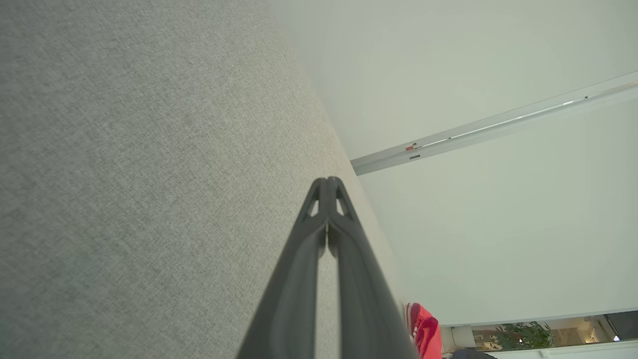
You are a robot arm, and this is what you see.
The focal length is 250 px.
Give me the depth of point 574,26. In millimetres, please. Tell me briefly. Measured from the camera, point 574,26 is 536 mm away.
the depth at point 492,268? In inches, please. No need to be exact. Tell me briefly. The distance between the lens and point 492,268 is 38 in.
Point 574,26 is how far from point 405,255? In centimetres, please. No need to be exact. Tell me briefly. The distance from point 405,255 to point 574,26 is 91 cm.
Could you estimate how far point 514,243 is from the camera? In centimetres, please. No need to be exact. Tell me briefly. In this image, the depth of point 514,243 is roughly 88 cm.
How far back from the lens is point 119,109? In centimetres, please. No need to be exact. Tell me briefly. Point 119,109 appears at a camera distance of 14 cm.
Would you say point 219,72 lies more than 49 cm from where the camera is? no
